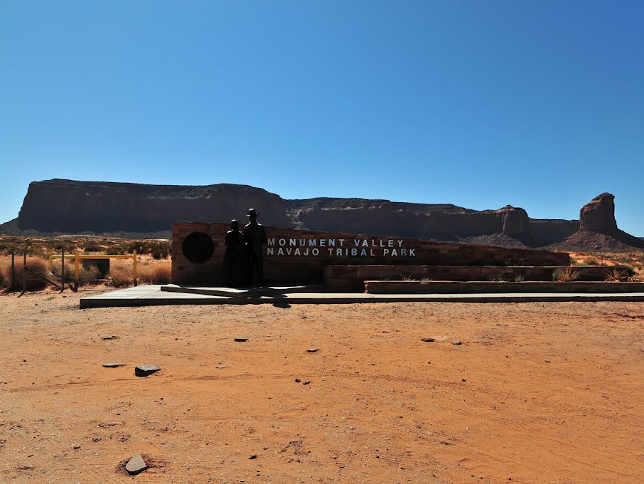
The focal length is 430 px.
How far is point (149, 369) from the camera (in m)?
5.020
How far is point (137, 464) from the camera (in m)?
2.945
